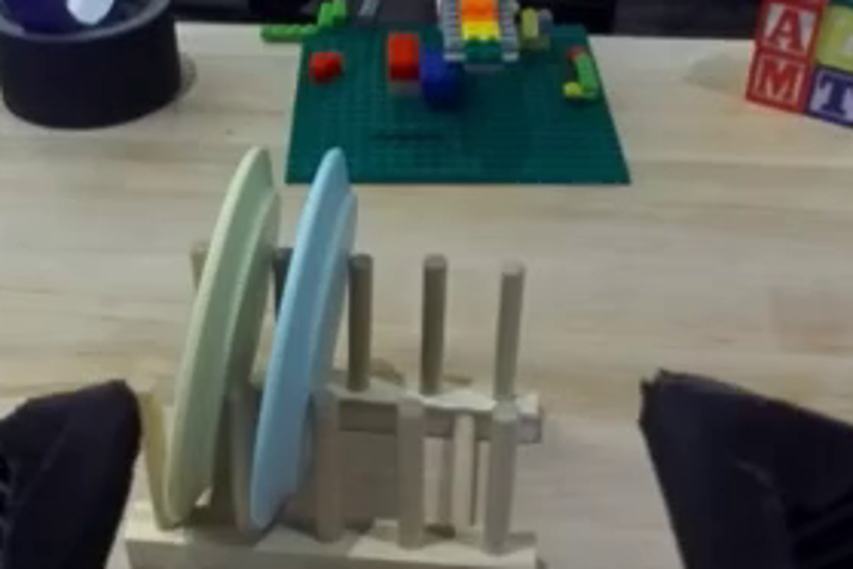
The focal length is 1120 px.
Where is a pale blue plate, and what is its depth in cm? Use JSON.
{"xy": [301, 341], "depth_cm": 28.4}
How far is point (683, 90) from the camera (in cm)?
59.1
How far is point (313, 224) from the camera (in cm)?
29.5
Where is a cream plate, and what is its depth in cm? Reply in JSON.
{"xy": [221, 334], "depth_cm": 29.1}
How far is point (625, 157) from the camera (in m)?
0.539
